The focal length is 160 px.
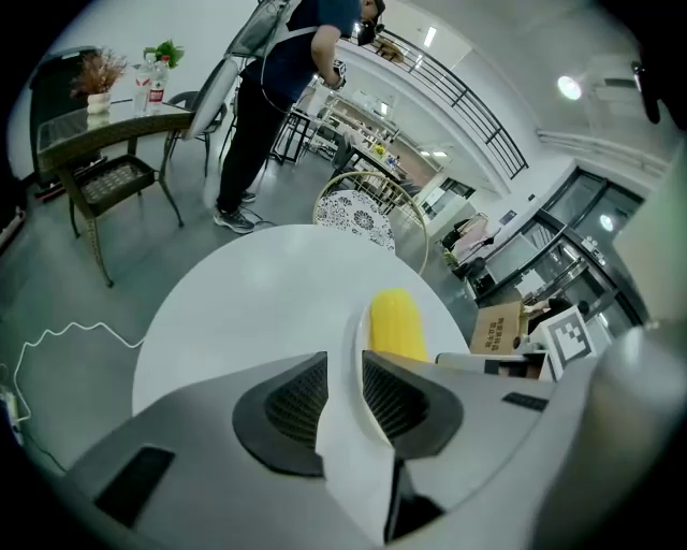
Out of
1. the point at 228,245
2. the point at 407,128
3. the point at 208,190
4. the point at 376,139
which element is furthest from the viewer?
the point at 407,128

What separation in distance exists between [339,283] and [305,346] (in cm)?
9.7

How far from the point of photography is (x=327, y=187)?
0.579 metres

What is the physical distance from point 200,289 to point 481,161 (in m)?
5.606

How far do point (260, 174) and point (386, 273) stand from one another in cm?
198.4

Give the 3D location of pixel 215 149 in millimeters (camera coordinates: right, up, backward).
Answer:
(-1584, 1514, -1340)

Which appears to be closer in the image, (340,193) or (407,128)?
(340,193)

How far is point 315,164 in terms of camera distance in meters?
2.702

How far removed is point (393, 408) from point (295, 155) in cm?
302.0

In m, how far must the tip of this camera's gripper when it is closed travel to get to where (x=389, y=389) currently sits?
0.036

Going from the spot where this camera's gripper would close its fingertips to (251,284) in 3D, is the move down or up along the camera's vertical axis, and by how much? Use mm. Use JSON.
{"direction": "up", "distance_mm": 44}

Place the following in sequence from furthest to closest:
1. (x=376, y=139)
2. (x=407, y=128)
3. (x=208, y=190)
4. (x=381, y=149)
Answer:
(x=407, y=128)
(x=376, y=139)
(x=381, y=149)
(x=208, y=190)

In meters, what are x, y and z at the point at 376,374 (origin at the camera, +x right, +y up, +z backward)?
(0.019, -0.065, -0.095)

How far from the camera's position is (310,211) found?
1595 mm

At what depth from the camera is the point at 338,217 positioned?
0.630m

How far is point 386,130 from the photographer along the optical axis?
132.00 inches

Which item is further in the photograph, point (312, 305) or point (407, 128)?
point (407, 128)

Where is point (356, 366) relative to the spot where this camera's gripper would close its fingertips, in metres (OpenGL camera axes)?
(0.003, -0.045, -0.050)

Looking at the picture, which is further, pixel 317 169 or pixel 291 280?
pixel 317 169

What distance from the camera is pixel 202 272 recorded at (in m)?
0.117

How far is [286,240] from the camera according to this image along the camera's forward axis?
20.1 cm

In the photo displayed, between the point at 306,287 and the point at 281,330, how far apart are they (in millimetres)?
58

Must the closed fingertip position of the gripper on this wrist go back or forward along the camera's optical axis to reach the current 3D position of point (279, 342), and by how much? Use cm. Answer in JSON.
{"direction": "forward", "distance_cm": 2.1}

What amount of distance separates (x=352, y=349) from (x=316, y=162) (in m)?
3.589

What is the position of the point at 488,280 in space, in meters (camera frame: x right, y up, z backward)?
(3.659, -0.153, -3.377)

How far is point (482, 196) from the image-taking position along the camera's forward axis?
379.6cm

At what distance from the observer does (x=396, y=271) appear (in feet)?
1.050
